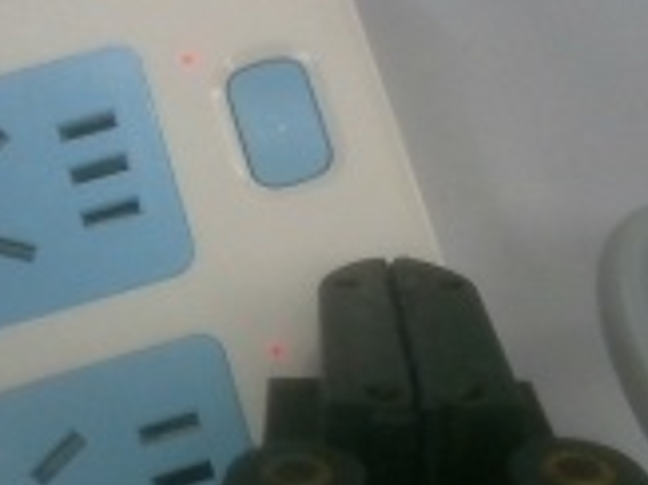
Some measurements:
1. Farther one, the spot at pixel 506,431 or the blue rocker switch @ 280,117?
the blue rocker switch @ 280,117
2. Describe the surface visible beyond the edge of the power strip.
It is a plain, pale grey surface.
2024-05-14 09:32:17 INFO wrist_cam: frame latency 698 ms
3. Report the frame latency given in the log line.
698 ms
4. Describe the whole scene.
A close, slightly blurry view shows part of a white power strip with blue socket panels, a blue switch and two small red lights. Dark gripper jaws reach in from the bottom, and part of a rounded grey object shows at the right edge.
5. What's the distance between the blue rocker switch @ 280,117 and the spot at pixel 17,276? A rough figure will do.
~0.04m
6. Estimate the camera's range to the spot at pixel 1,65. A rough figure will do.
~0.12m
7. Need depth of the spot at pixel 49,89 from the camera. A rough figure will do.
~0.12m
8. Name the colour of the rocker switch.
The rocker switch is blue.
